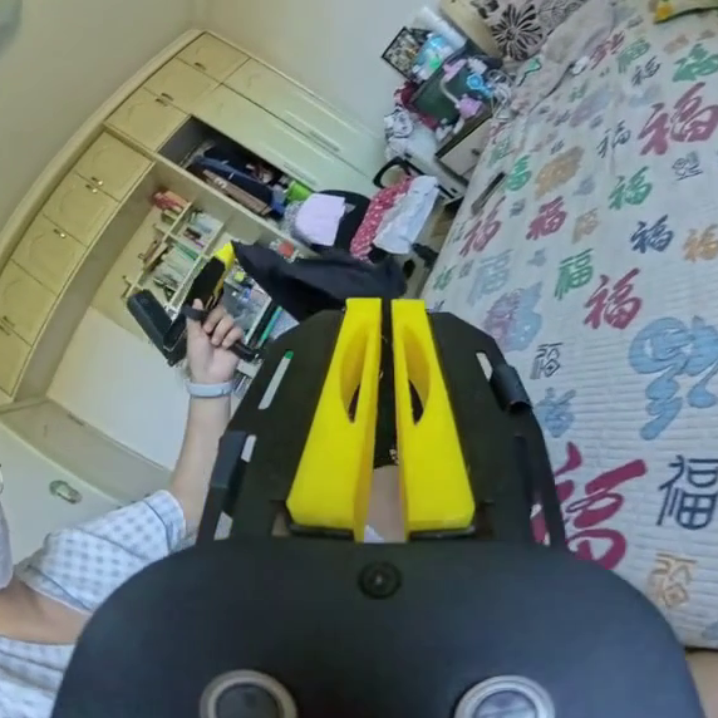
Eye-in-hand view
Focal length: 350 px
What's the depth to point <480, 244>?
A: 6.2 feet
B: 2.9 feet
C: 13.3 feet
B: 2.9 feet
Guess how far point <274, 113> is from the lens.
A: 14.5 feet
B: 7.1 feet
B: 7.1 feet
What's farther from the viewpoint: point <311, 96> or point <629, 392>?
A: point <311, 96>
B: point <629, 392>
A: point <311, 96>
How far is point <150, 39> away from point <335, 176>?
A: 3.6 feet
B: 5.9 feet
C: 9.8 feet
B: 5.9 feet
